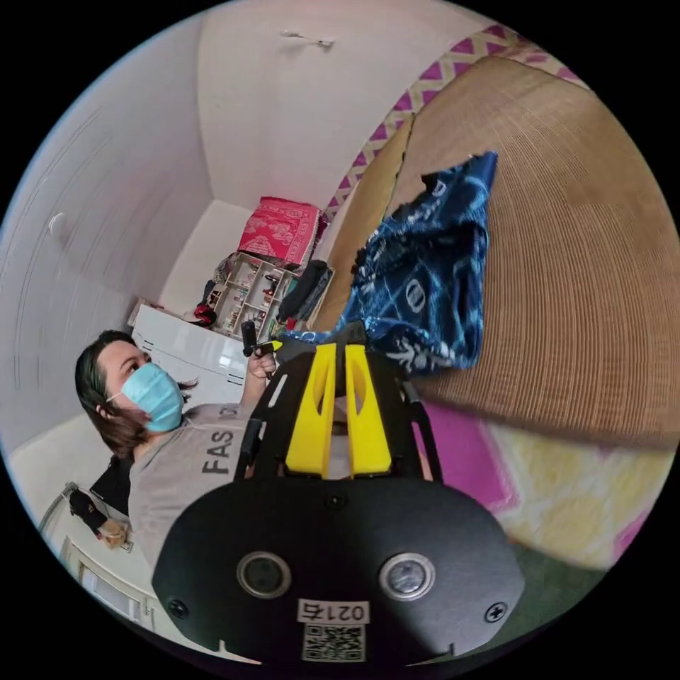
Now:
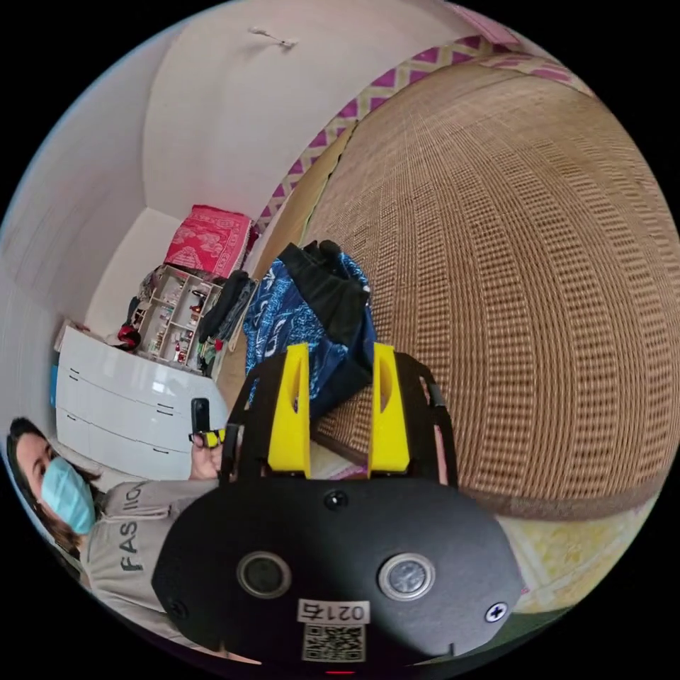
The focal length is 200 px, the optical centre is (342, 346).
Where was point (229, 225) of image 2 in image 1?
[298, 215]
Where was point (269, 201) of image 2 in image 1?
[336, 192]
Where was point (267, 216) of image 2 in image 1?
[334, 206]
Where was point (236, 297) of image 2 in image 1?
[316, 282]
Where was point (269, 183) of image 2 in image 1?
[334, 175]
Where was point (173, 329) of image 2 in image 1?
[246, 310]
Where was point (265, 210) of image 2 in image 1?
[332, 201]
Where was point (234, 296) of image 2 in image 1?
[314, 281]
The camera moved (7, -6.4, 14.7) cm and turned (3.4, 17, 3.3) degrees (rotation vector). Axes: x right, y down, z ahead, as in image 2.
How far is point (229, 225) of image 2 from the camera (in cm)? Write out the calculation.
In image 1: (298, 215)
Lens distortion: too large to triangulate
Depth by eye ≈ 232.6 cm
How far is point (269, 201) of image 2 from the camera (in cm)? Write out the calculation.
In image 1: (336, 192)
Lens distortion: too large to triangulate
Depth by eye ≈ 215.2 cm
